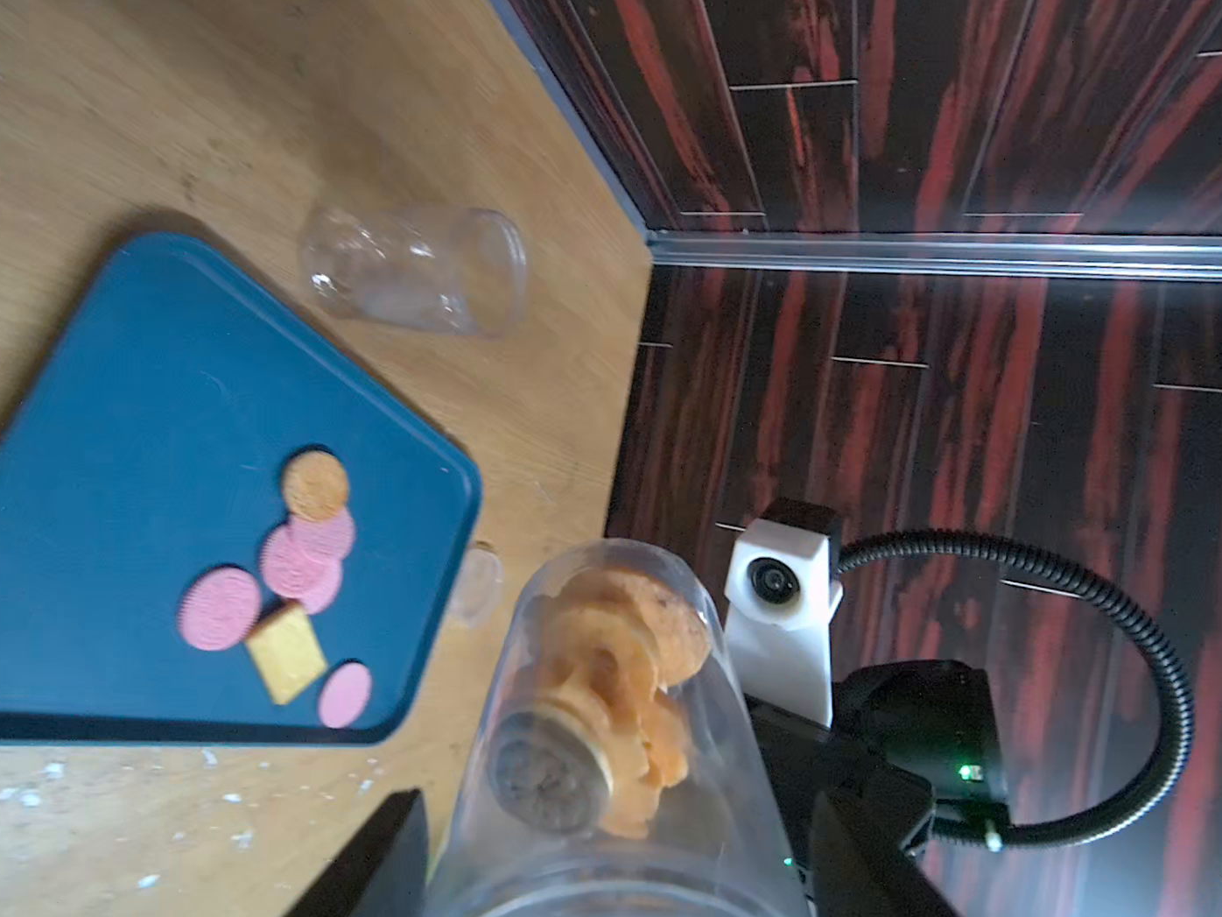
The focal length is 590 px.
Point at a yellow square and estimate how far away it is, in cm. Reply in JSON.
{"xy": [283, 645], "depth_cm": 36.2}
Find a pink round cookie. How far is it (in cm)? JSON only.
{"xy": [305, 579], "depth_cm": 36.9}
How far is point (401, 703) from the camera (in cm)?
48.0
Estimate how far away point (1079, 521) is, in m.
0.662
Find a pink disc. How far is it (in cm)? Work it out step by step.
Pixel: (224, 597)
Edges: (190, 588), (249, 630)
Apparent size = √((249 − 190)² + (630 − 588)²) = 72 px
Real size ≈ 4.0 cm
Depth = focal length × real size / apparent size = 590 × 4.0 / 72 = 32.8 cm
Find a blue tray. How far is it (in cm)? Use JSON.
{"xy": [189, 385], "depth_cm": 29.9}
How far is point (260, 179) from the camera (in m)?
0.318
